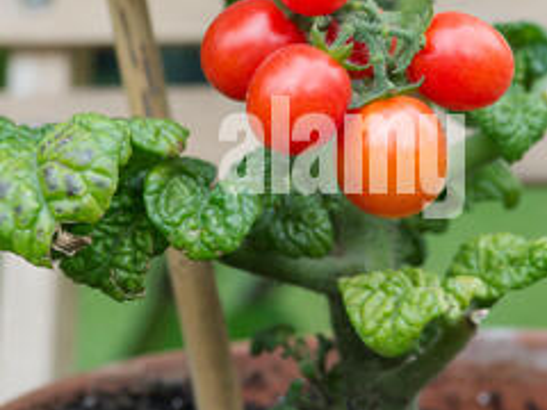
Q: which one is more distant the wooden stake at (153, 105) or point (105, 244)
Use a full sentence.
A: Of the wooden stake at (153, 105) and point (105, 244), the more distant from the viewpoint is the wooden stake at (153, 105).
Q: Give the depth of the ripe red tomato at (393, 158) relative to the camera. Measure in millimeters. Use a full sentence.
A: Relative to the camera, the ripe red tomato at (393, 158) sits at a depth of 476 millimeters.
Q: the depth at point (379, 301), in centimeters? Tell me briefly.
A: The camera sees point (379, 301) at a depth of 51.5 centimeters.
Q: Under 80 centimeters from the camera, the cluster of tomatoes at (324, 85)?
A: Yes
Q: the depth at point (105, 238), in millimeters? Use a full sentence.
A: From where the picture was taken, point (105, 238) is about 513 millimeters away.
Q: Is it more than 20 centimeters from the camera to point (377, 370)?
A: Yes
